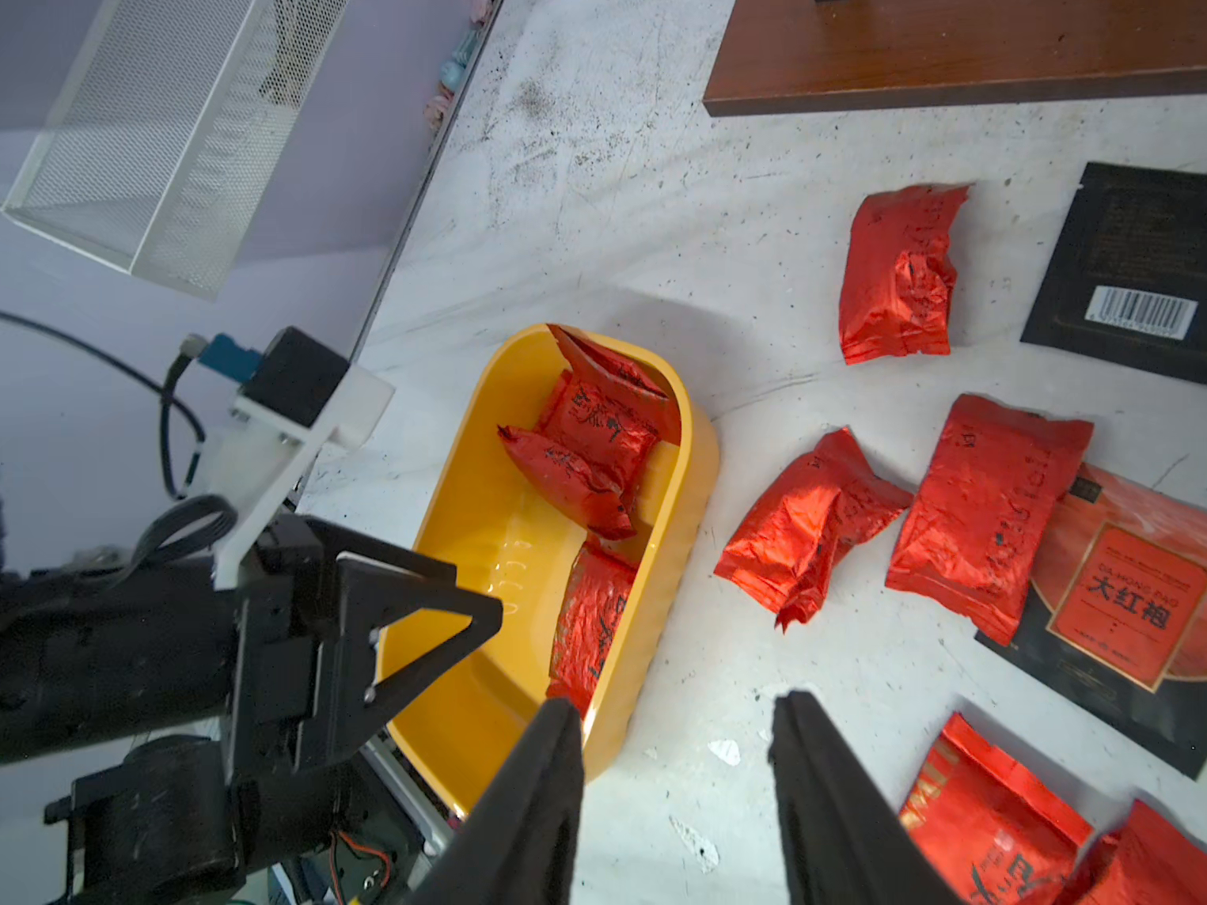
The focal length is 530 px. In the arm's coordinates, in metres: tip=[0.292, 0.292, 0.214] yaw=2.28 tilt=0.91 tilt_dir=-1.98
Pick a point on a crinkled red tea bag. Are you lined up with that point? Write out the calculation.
Crinkled red tea bag: at (1000, 837)
Spot straight below the gripper: (869, 655)
Error right in the image ≈ 0.046 m
Error up in the image ≈ -0.059 m
Image right, in the arm's axes = (cos(yaw), sin(yaw)) = (cos(2.28), sin(2.28)) = (-0.651, 0.759)
Image up, in the arm's axes = (-sin(yaw), cos(yaw)) = (-0.759, -0.651)
Move = error right × image right + error up × image up = 0.046 × (-0.651, 0.759) + (-0.059) × (-0.759, -0.651) = (0.015, 0.073) m
New position = tip + move = (0.292, 0.292) + (0.015, 0.073) = (0.307, 0.365) m
Distance to move = √(0.015² + 0.073²) = 0.075 m
Lined up (within 0.02 m)? 0.075 ≥ 0.02, so no
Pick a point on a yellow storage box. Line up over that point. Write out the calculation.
Yellow storage box: at (494, 531)
Spot straight below the gripper: (869, 655)
Error right in the image ≈ -0.242 m
Error up in the image ≈ 0.067 m
Image right, in the arm's axes = (cos(yaw), sin(yaw)) = (cos(2.28), sin(2.28)) = (-0.651, 0.759)
Image up, in the arm's axes = (-sin(yaw), cos(yaw)) = (-0.759, -0.651)
Move = error right × image right + error up × image up = -0.242 × (-0.651, 0.759) + 0.067 × (-0.759, -0.651) = (0.107, -0.227) m
New position = tip + move = (0.292, 0.292) + (0.107, -0.227) = (0.399, 0.065) m
Distance to move = √(0.107² + (-0.227)²) = 0.251 m
Lined up before the move (within 0.02 m)? 0.251 ≥ 0.02, so no
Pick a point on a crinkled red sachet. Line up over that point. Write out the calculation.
Crinkled red sachet: at (1006, 461)
Spot straight below the gripper: (869, 655)
Error right in the image ≈ 0.069 m
Error up in the image ≈ 0.078 m
Image right, in the arm's axes = (cos(yaw), sin(yaw)) = (cos(2.28), sin(2.28)) = (-0.651, 0.759)
Image up, in the arm's axes = (-sin(yaw), cos(yaw)) = (-0.759, -0.651)
Move = error right × image right + error up × image up = 0.069 × (-0.651, 0.759) + 0.078 × (-0.759, -0.651) = (-0.104, 0.002) m
New position = tip + move = (0.292, 0.292) + (-0.104, 0.002) = (0.188, 0.294) m
Distance to move = √((-0.104)² + 0.002²) = 0.104 m
Lined up before the move (within 0.02 m)? 0.104 ≥ 0.02, so no
